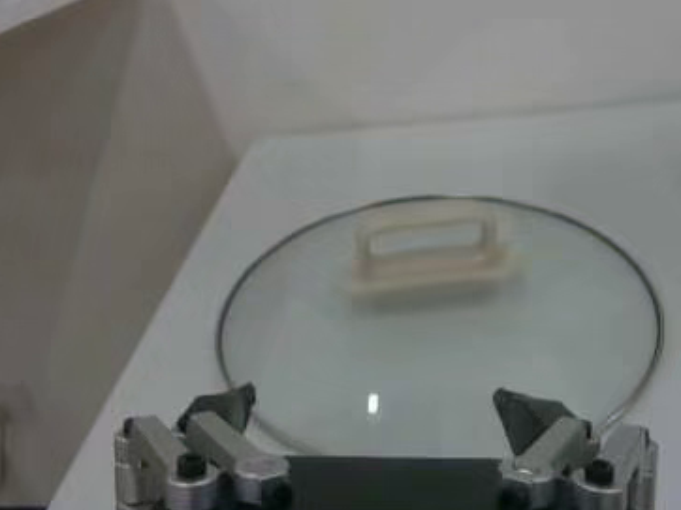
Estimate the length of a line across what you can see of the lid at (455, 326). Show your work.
Real span: about 27.4 cm
Edge pixels: (221, 322), (661, 330)
Span in the image = sqrt((661 - 221)^2 + (330 - 322)^2) = 440 px
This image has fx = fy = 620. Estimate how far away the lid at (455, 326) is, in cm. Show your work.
Distance = focal length * real span / span in the image = 620 * 27.4 / 440 = 38.6 cm
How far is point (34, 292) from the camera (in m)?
0.85
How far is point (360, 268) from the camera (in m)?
0.39
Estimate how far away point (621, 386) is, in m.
0.33
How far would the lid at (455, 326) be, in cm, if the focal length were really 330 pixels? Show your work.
Distance = focal length * real span / span in the image = 330 * 27.4 / 440 = 20.6 cm
